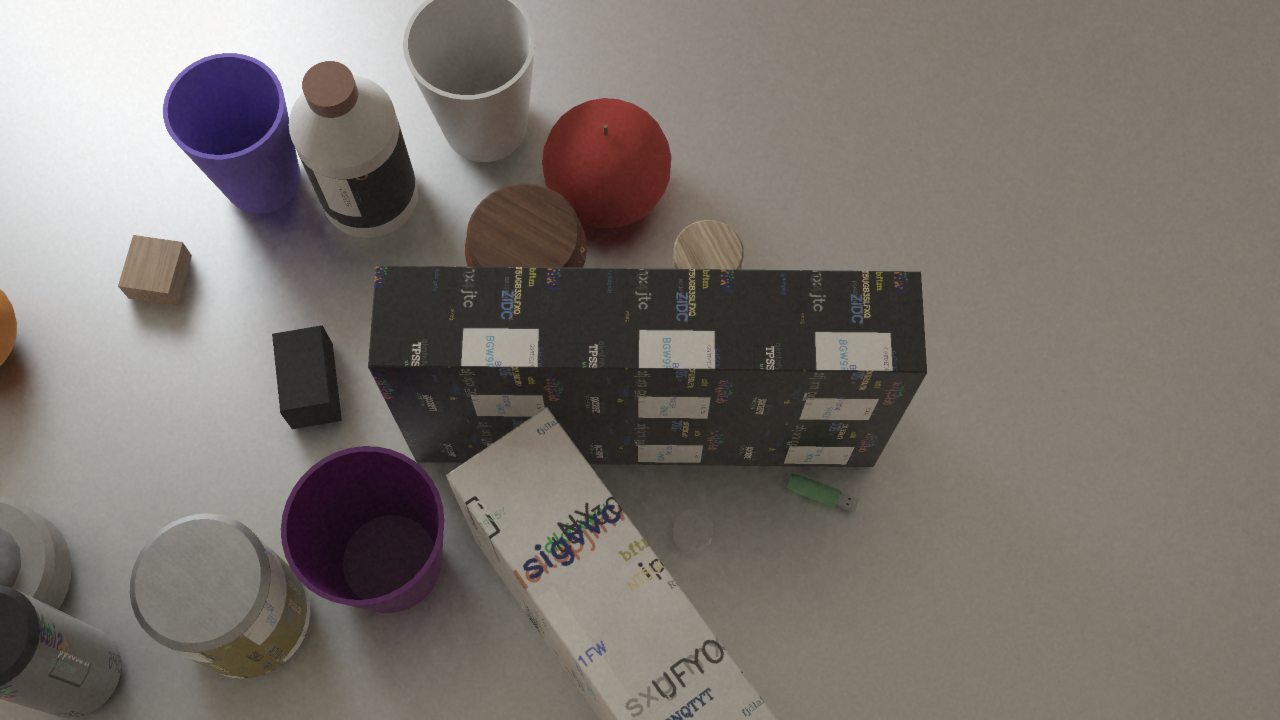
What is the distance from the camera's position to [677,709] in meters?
0.701

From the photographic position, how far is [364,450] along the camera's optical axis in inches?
31.62

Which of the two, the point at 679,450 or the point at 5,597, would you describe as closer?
the point at 5,597

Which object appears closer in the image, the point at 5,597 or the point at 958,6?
the point at 5,597

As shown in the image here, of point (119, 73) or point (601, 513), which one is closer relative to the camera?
point (601, 513)

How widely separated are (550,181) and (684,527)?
0.232 m

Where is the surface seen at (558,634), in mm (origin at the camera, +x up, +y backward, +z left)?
(-135, -713, 40)

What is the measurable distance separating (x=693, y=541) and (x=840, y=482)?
0.102 metres

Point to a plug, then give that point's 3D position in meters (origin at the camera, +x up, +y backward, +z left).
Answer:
(822, 492), at (-0.081, -0.883, -0.111)

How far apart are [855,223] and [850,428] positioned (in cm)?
18.7

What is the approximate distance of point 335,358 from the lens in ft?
3.034

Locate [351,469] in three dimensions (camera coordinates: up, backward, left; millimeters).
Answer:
(-62, -820, 163)

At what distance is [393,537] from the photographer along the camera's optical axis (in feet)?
2.891

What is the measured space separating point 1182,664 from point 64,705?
0.643 metres

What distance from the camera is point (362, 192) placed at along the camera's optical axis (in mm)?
893

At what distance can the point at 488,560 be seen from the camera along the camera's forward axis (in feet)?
2.890

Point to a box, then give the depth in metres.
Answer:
(651, 361), 0.737 metres

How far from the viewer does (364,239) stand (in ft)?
3.128

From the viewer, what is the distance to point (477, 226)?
848 millimetres
